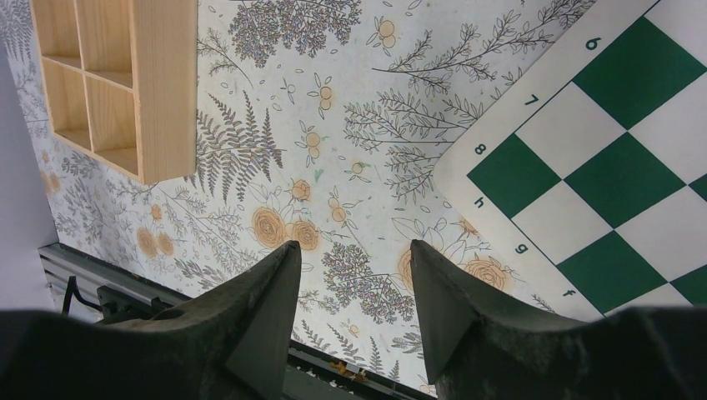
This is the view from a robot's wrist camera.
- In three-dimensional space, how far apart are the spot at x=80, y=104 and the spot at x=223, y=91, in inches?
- 7.4in
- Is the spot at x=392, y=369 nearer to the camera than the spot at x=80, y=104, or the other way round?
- the spot at x=392, y=369
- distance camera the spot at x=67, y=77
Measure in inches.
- 14.3in
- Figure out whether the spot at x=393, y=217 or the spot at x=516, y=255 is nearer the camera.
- the spot at x=516, y=255
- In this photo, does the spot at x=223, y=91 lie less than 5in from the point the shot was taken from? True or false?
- false
